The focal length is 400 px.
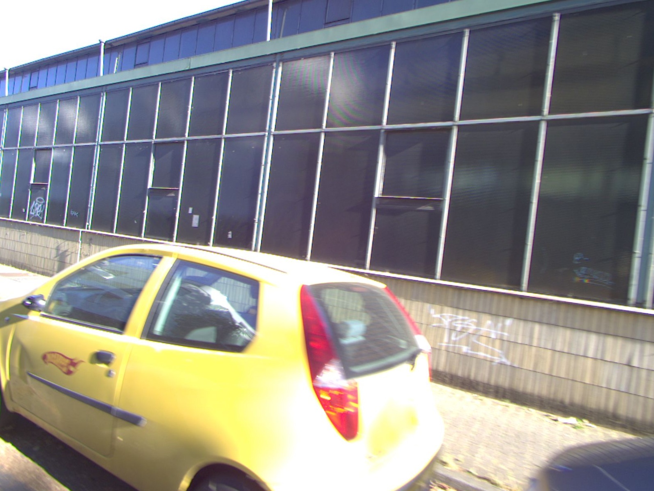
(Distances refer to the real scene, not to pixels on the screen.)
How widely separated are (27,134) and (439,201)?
1144cm

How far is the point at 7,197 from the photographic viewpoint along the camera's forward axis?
11.3m

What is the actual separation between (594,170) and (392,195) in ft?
7.39

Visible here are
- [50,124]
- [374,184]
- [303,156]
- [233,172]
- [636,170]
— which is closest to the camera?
[636,170]

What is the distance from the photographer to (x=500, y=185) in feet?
15.7

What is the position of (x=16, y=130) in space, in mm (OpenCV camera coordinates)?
(-8870, -3162, 11361)

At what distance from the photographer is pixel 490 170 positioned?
4.90m

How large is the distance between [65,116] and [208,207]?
565 cm

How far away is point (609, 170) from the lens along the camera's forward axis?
435cm

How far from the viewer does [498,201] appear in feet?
15.8

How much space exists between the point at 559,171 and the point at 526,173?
0.32m

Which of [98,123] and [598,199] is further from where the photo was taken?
[98,123]

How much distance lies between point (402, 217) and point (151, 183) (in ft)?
17.6

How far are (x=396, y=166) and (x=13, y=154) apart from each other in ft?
37.3

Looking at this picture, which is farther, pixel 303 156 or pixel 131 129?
pixel 131 129

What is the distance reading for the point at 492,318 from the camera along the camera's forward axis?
4656mm

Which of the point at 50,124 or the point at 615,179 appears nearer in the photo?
the point at 615,179

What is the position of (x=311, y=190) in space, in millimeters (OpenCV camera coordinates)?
(-236, -801, 6128)

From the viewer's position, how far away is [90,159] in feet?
30.7

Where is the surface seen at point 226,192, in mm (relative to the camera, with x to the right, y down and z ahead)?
(-1754, -894, 7008)

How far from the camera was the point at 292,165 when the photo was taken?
6.35 meters

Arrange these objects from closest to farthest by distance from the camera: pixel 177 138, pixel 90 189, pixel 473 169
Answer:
1. pixel 473 169
2. pixel 177 138
3. pixel 90 189

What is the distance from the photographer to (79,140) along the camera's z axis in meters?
9.39
